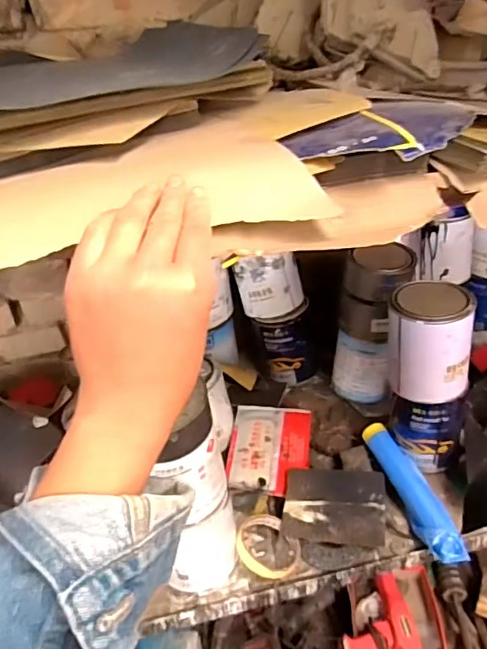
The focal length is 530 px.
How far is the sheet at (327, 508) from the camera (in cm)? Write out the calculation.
Opposite edges: (282, 508), (385, 509)
Physical span ≈ 14.2 cm
Apparent span = √((385 - 282)² + (509 - 508)²) = 103 px
Distance = focal length · physical span / apparent span = 530 · 14.2 / 103 = 73.1 cm
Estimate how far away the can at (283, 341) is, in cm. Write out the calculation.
Opposite edges: (278, 317), (302, 383)
Physical span ≈ 12.7 cm
Apparent span = √((302 - 278)² + (383 - 317)²) = 70 px
Distance = focal length · physical span / apparent span = 530 · 12.7 / 70 = 96.2 cm
